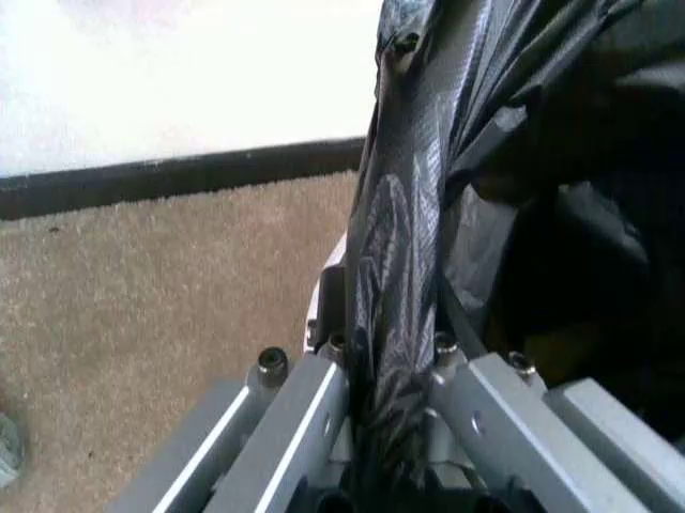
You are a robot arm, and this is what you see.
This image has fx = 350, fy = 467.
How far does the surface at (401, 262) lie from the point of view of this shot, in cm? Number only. 9.0
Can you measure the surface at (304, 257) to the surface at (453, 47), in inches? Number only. 15.3
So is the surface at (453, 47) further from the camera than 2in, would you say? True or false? true
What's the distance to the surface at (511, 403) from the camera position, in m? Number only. 0.071
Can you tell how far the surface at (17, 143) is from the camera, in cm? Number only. 32.7
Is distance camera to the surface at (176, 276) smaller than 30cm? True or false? false
